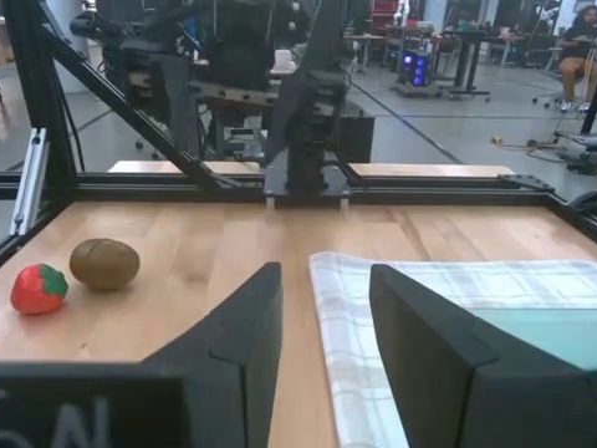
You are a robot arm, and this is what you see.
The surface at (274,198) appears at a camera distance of 22.6 in.
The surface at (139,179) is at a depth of 24.0 in.
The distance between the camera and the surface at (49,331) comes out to 13.4 in.
